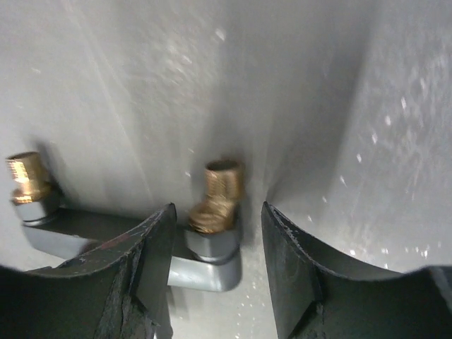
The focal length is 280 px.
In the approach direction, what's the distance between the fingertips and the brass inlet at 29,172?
The brass inlet at 29,172 is 40 mm ahead.

